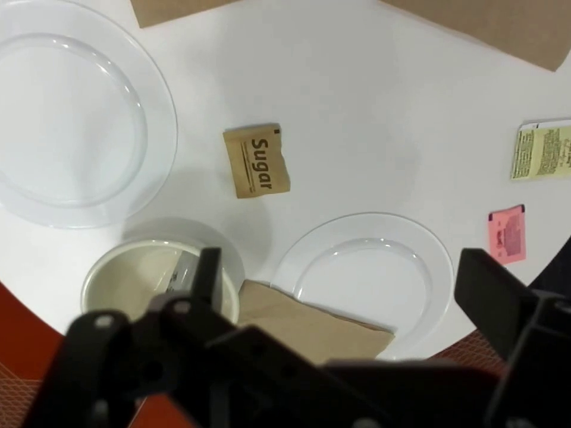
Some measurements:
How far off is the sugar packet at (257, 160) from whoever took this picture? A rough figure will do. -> 0.38 m
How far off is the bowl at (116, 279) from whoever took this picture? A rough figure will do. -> 0.36 m
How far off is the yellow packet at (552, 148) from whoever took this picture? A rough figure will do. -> 0.41 m
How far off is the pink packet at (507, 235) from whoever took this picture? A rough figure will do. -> 0.44 m
